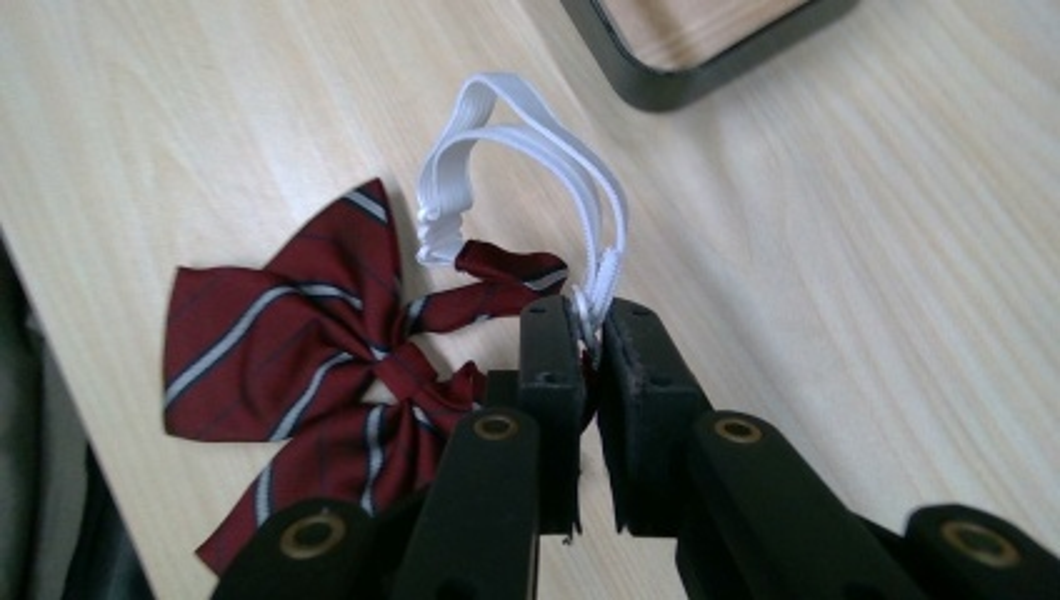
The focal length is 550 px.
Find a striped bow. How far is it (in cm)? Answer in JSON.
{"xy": [288, 331], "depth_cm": 18.0}
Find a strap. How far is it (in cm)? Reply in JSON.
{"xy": [536, 136], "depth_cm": 10.8}
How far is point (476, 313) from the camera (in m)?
0.183
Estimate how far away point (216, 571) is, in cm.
18.4
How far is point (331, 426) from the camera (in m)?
0.181
